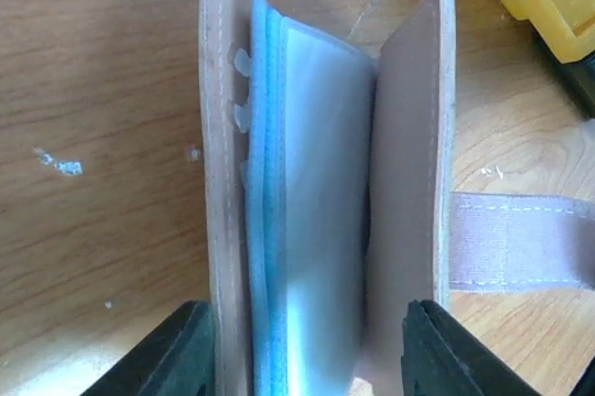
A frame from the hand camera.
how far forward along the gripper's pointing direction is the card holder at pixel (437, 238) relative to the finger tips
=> 0.5in
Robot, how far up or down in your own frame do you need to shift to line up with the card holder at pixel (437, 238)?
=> 0.5in up
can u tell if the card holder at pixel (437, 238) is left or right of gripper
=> Right
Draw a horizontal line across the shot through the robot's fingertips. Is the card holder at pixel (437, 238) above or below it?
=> Above
